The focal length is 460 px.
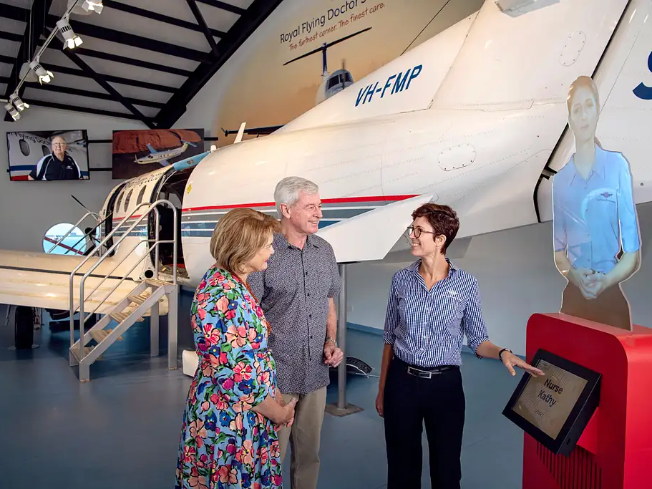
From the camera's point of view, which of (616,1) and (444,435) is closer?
(444,435)

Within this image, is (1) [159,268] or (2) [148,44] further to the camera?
(2) [148,44]

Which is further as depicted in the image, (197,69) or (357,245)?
(197,69)

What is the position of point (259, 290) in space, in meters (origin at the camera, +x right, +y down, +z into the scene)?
(-0.28, 0.19, 1.96)

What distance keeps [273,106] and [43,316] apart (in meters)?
6.40

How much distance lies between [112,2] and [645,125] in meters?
10.9

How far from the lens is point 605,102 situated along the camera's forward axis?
2527mm

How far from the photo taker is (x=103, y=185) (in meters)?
14.1

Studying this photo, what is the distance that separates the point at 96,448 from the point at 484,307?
4.40m

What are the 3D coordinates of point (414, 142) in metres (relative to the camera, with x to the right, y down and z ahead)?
(0.66, -0.76, 3.42)

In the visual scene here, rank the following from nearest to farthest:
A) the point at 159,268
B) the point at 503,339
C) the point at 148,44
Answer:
the point at 503,339, the point at 159,268, the point at 148,44

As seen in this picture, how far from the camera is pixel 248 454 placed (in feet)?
5.14

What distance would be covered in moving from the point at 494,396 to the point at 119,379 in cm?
390

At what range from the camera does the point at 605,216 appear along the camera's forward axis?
1630mm

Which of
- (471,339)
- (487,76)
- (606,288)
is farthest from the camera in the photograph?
(487,76)

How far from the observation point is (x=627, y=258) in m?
1.57

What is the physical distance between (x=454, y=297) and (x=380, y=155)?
6.30 ft

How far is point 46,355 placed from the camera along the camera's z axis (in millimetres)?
6122

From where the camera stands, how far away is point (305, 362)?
2.07 meters

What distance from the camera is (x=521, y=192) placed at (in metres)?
3.08

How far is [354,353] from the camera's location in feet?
20.2

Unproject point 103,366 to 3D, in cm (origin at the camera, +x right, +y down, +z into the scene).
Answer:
(-265, 145, 561)

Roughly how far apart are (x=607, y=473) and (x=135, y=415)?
3649mm
